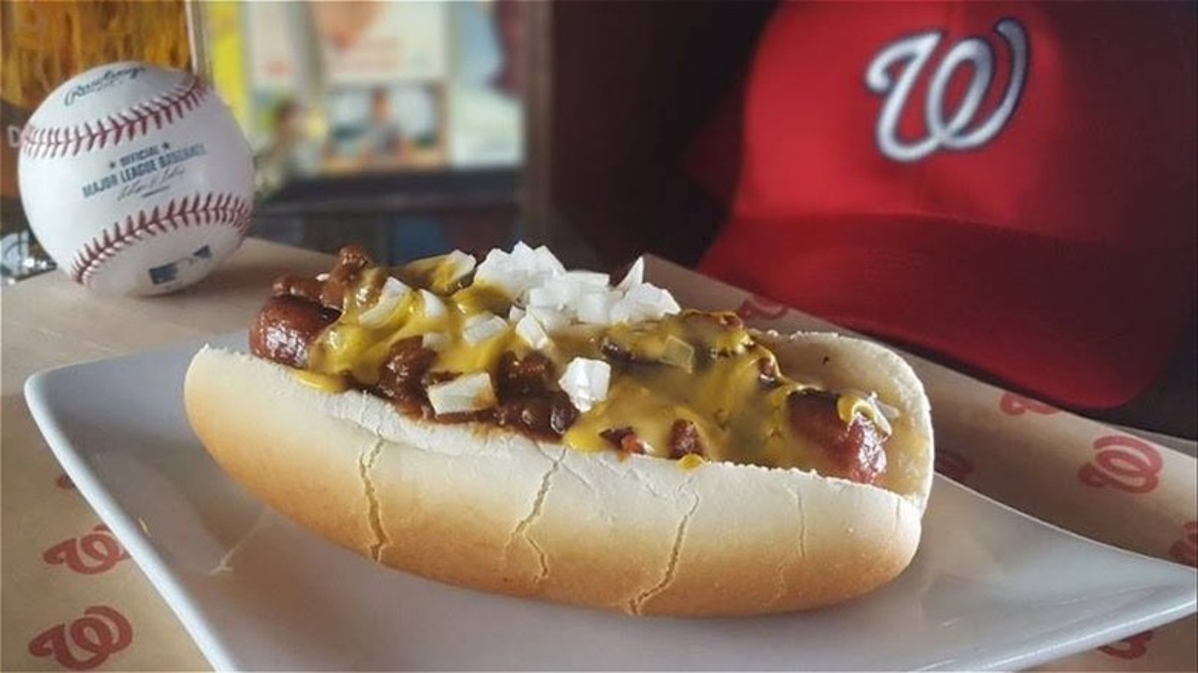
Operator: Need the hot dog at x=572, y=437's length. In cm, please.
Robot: 16.7
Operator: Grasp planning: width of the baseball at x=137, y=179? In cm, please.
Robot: 6.7
